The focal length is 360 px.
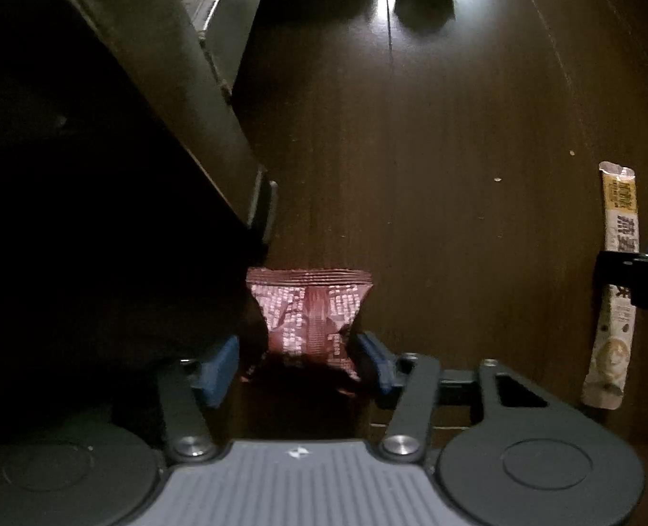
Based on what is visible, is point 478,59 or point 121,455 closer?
point 121,455

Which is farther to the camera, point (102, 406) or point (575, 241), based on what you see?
point (575, 241)

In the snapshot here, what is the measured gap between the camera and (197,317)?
0.545 ft

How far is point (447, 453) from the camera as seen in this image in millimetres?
57

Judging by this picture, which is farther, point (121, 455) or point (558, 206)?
point (558, 206)

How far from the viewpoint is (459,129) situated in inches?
7.10

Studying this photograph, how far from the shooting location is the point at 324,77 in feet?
0.615

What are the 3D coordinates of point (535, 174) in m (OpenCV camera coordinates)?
(0.122, -0.050, 0.175)

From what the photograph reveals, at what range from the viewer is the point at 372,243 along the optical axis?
171 millimetres

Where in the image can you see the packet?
(618, 214)

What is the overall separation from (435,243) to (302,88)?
113 mm

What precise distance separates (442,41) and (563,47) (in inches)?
4.64

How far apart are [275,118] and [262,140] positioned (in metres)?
0.016

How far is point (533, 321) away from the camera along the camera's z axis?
16.1 cm

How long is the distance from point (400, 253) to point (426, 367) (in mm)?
82

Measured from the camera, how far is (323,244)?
0.560 feet

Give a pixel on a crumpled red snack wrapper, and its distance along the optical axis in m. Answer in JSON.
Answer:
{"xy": [309, 314], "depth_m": 0.133}

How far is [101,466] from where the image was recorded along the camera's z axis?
0.153 ft

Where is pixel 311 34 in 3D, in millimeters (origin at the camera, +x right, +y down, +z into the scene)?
(-6, -145, 194)
